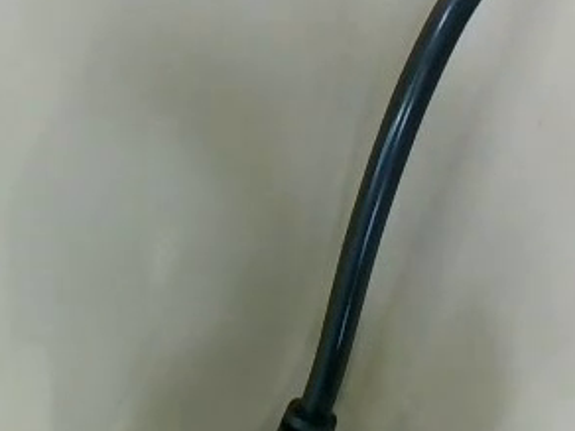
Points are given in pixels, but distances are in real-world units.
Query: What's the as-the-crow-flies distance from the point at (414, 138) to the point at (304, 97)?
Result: 2.5 centimeters
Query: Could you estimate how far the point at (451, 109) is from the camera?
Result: 14.9 centimeters
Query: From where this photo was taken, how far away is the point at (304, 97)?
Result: 14.6 centimeters
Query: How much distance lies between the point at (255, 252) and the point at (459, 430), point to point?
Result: 6.5 centimeters
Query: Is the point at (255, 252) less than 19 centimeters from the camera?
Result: yes
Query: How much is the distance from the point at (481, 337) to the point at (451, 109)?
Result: 5.2 centimeters
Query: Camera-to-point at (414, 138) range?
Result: 14.9 centimeters
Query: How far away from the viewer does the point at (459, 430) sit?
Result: 16.1 centimeters
